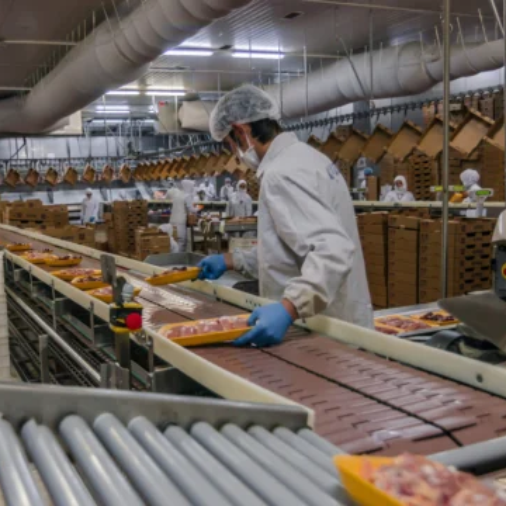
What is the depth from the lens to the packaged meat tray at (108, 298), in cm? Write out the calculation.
Opposite edges: (84, 291), (140, 291)
Physical span parallel to the image plane ≈ 24.9 cm
Span in the image = 140 − 84 = 56 px
Focal length ≈ 590 px
Distance = focal length × physical span ÷ span in the image = 590 × 24.9 ÷ 56 = 262.3 cm
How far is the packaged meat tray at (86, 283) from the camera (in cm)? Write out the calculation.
Opposite edges: (70, 284), (104, 281)
Physical span parallel to the image plane ≈ 17.1 cm
Span in the image = √((104 − 70)² + (284 − 281)²) = 34 px
Distance = focal length × physical span ÷ span in the image = 590 × 17.1 ÷ 34 = 296.7 cm
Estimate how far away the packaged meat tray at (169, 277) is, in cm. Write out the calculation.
Opposite edges: (146, 280), (199, 271)
Physical span parallel to the image plane ≈ 24.6 cm
Span in the image = √((199 − 146)² + (280 − 271)²) = 54 px
Distance = focal length × physical span ÷ span in the image = 590 × 24.6 ÷ 54 = 268.8 cm
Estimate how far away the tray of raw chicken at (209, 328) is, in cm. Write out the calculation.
Opposite edges: (157, 331), (248, 320)
Physical span parallel to the image plane ≈ 27.4 cm
Span in the image = √((248 − 157)² + (331 − 320)²) = 92 px
Distance = focal length × physical span ÷ span in the image = 590 × 27.4 ÷ 92 = 175.7 cm
